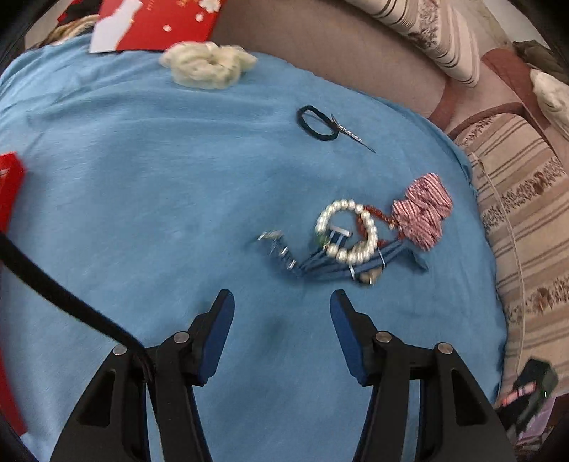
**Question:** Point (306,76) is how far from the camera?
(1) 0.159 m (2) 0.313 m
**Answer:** 2

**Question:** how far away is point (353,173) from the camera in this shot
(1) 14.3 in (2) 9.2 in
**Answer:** 2

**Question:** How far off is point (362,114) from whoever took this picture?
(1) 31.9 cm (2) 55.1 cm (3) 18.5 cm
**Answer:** 1

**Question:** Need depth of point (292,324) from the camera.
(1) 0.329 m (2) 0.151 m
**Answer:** 2

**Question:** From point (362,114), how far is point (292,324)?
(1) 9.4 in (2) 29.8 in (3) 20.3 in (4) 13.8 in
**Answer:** 4

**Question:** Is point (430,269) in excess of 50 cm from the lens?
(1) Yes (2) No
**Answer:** 2

